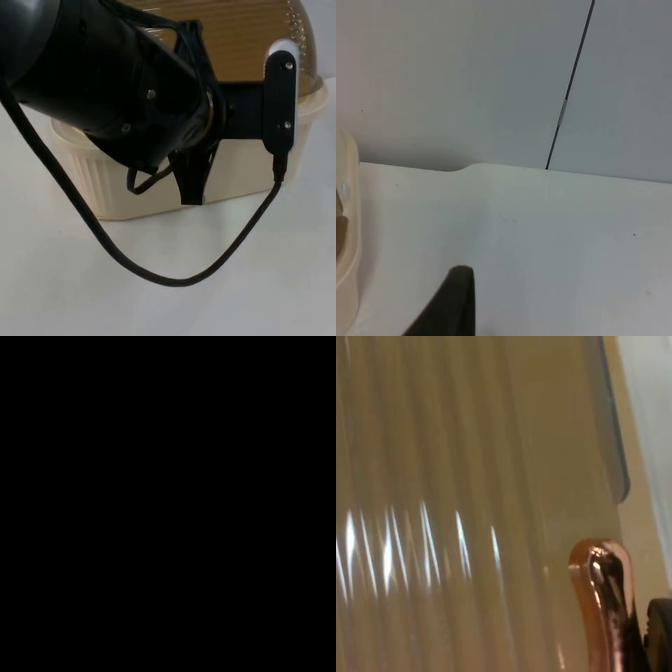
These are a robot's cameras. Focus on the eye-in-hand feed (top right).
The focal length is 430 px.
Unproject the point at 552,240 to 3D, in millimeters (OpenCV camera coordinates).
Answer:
(69, 104, 611)

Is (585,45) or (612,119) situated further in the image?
(612,119)

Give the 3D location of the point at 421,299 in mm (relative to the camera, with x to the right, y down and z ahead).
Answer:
(-102, 163, 525)

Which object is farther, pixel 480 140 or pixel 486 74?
pixel 480 140

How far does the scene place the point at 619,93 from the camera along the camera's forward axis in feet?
1.922

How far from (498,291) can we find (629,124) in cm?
30.2

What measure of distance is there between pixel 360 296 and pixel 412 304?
65 millimetres

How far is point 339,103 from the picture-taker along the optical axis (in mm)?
620

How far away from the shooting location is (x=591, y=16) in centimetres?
50.3

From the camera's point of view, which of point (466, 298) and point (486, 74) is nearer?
point (466, 298)

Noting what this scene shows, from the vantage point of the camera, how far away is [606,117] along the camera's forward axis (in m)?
0.619

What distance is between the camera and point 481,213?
632 mm

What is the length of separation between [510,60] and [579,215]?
0.839 ft

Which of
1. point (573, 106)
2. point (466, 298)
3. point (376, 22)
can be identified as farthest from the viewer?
point (573, 106)

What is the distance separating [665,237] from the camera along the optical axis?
0.639m

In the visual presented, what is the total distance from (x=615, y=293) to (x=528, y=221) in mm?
155

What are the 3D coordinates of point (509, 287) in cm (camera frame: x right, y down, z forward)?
(0.7, 15.5, 55.0)

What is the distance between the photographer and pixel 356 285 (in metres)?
0.476

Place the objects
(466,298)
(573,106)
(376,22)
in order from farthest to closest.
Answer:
(573,106)
(376,22)
(466,298)

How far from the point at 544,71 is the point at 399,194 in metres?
0.277

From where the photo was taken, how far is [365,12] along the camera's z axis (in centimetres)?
51.4

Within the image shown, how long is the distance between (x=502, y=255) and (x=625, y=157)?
0.836ft

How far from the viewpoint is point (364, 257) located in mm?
558
